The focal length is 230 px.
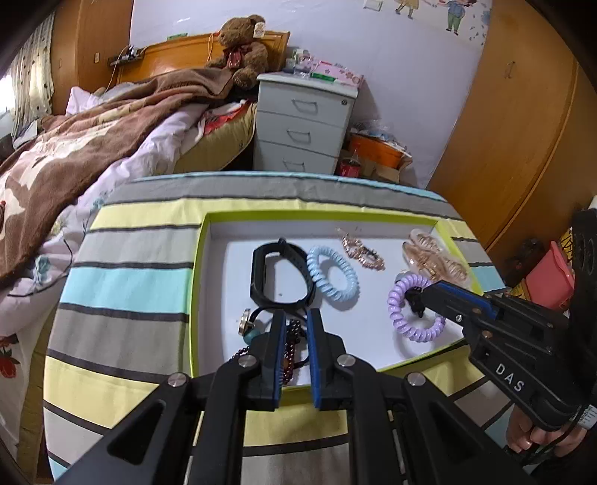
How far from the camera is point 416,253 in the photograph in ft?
0.712

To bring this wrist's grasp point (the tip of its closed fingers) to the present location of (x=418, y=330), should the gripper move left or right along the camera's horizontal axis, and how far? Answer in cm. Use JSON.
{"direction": "right", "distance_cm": 8.5}

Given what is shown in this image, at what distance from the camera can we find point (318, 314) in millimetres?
113

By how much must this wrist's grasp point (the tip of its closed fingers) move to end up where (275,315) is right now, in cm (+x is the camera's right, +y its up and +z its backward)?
(-1.0, 0.6, 1.9)

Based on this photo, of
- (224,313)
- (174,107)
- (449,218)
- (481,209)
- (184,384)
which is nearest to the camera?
(184,384)

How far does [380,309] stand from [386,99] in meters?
1.301

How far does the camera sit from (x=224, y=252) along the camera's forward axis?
8.12 inches

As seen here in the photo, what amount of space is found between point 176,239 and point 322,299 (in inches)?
6.07

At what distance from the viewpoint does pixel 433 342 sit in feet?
0.584

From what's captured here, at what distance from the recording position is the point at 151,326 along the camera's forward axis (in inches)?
5.93

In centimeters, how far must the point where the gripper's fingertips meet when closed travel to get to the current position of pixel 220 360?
6.6

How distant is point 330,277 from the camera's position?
0.208m

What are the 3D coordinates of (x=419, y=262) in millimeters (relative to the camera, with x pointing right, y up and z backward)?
(128, -6, -213)

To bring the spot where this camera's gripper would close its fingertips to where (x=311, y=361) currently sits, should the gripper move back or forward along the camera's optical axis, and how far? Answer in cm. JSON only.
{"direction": "back", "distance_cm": 4.7}

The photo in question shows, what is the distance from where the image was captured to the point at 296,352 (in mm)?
158

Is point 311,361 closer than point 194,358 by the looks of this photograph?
Yes

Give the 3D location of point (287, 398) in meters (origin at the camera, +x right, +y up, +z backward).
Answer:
(-0.005, -0.098, -0.137)

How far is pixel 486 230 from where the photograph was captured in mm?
610

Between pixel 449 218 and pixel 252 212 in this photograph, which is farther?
pixel 449 218

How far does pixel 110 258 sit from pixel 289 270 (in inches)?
7.38

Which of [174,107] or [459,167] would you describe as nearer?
[174,107]

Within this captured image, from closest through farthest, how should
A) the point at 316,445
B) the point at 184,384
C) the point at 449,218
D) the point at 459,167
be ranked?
the point at 184,384 → the point at 316,445 → the point at 449,218 → the point at 459,167

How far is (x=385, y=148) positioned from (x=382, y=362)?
1.143 m

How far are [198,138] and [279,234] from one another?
0.624 m

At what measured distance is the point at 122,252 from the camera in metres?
0.188

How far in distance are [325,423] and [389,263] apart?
172 millimetres

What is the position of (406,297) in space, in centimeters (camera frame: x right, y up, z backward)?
(10.6, -3.9, -19.7)
